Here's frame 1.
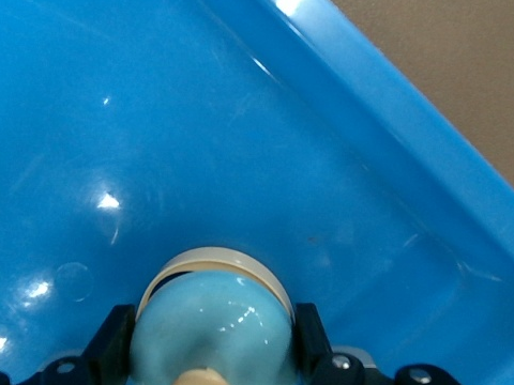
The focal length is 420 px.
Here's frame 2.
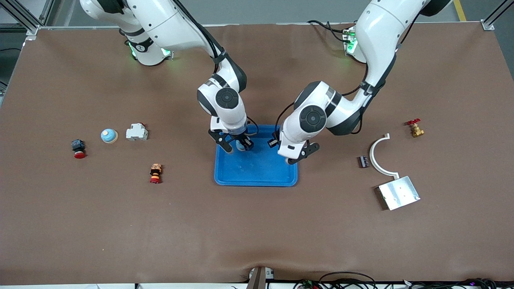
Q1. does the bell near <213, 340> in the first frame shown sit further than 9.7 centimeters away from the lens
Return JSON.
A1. {"answer": true}

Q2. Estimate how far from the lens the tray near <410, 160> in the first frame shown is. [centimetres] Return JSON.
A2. {"answer_cm": 13.1}

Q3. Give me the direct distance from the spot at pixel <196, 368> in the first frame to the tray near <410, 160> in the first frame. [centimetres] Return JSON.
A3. {"answer_cm": 9.0}

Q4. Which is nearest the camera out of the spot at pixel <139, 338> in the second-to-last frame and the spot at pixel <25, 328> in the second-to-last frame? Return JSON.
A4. {"answer": "spot at pixel <139, 338> in the second-to-last frame"}

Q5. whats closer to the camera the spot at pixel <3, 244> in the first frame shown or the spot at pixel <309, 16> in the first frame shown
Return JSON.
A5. {"answer": "spot at pixel <309, 16> in the first frame shown"}

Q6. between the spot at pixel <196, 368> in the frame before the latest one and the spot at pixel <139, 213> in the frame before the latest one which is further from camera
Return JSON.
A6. {"answer": "spot at pixel <139, 213> in the frame before the latest one"}

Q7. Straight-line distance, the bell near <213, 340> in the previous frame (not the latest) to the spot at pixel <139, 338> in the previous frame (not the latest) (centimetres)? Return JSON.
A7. {"answer_cm": 2.6}

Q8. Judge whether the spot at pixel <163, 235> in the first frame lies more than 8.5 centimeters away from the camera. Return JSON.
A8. {"answer": true}

